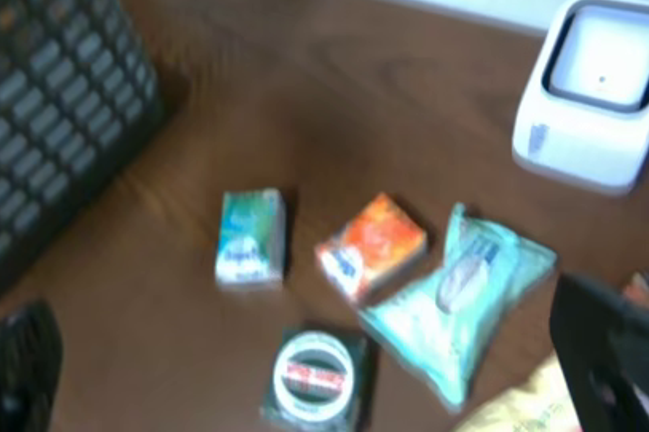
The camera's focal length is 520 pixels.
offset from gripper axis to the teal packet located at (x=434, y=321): 9 cm to the right; 18 cm down.
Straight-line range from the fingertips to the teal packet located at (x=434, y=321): 27 cm.
